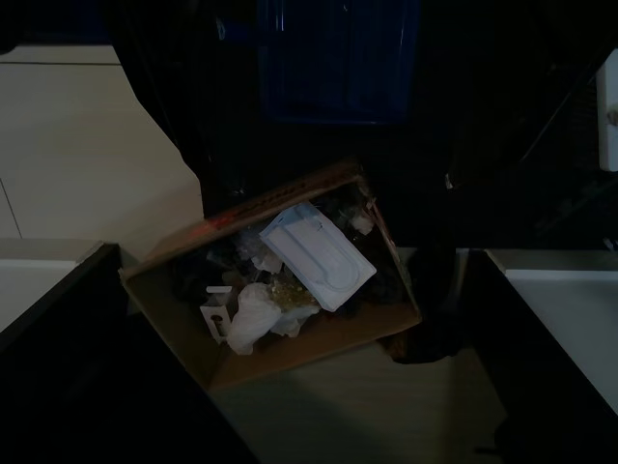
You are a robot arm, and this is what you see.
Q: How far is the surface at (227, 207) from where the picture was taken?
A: about 70 cm
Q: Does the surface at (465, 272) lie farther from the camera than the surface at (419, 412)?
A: no
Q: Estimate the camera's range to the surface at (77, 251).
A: about 72 cm
